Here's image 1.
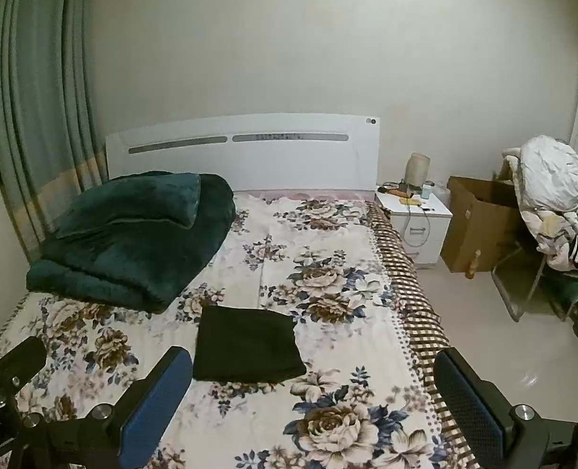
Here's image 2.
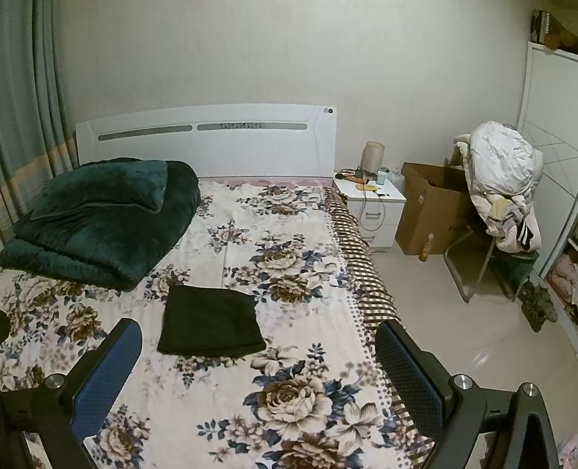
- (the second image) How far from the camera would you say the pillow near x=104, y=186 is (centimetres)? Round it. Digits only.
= 100
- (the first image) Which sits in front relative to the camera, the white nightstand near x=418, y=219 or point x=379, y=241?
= point x=379, y=241
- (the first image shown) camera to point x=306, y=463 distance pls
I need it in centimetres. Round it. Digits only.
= 47
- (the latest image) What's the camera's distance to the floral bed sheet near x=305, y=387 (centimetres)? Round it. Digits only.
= 64
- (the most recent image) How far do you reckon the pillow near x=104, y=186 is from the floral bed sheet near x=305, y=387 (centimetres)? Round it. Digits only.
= 110
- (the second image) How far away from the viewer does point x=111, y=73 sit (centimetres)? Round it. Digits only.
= 125
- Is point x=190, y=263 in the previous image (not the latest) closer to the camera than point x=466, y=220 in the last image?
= yes
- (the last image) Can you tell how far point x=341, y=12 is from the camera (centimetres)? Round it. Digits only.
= 121
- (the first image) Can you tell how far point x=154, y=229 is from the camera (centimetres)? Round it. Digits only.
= 103
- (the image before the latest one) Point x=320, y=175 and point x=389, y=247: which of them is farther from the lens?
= point x=320, y=175
